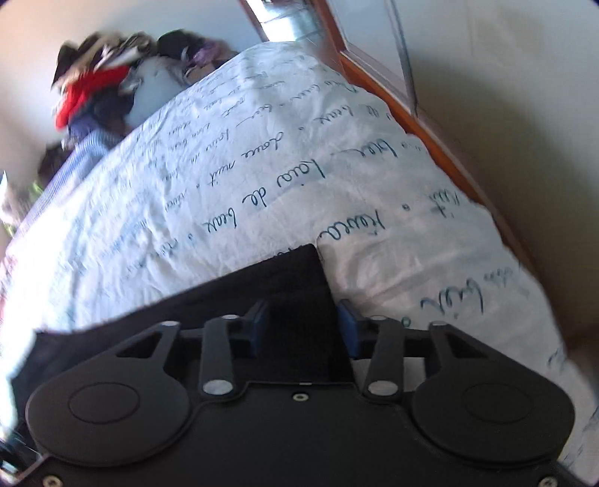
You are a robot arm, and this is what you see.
### the depth at the pants near (296, 285) (mm)? A rough figure will do.
About 151 mm

### the depth at the surface at (100, 271) (mm)? A rough figure will do.
About 332 mm

### the depth at the surface at (294, 282) (mm)? A rough figure will do.
About 152 mm

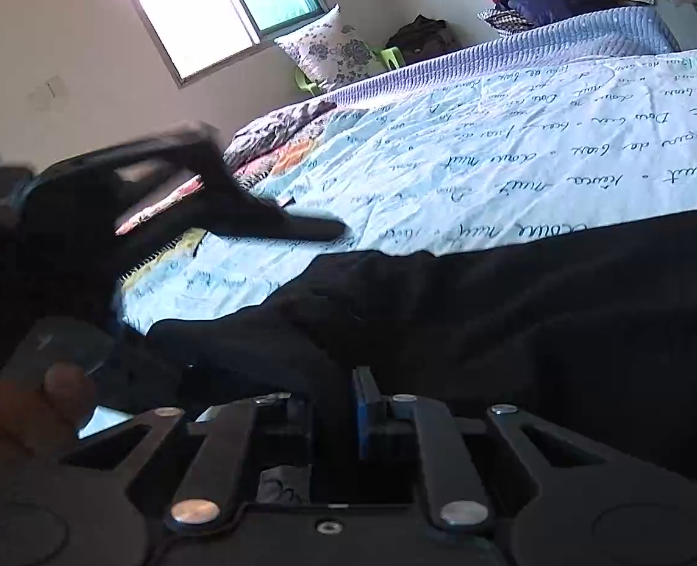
### the depth at the flowered pillow near (335, 46) (mm)? A rough figure will do.
About 2215 mm

### the depth at the surface at (103, 80) (mm)? A rough figure will do.
About 1765 mm

### the depth at the surface at (500, 445) (mm)? A rough figure will do.
About 80 mm

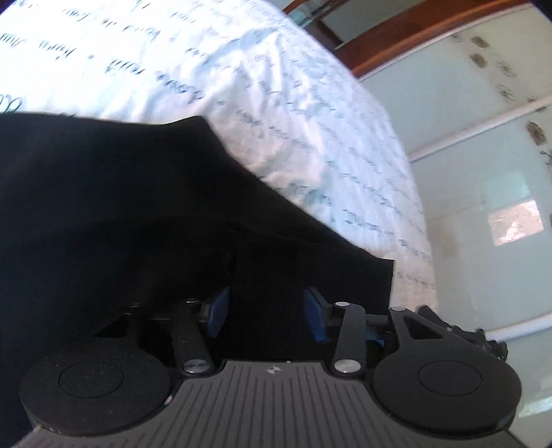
### the depth at the surface at (247, 29) (mm)? A rough figure will do.
About 286 mm

### the depth at the black pants near (121, 207) (mm)? A rough figure will do.
About 120 mm

### the depth at the surface at (149, 159) (mm)? A rough figure will do.
About 132 mm

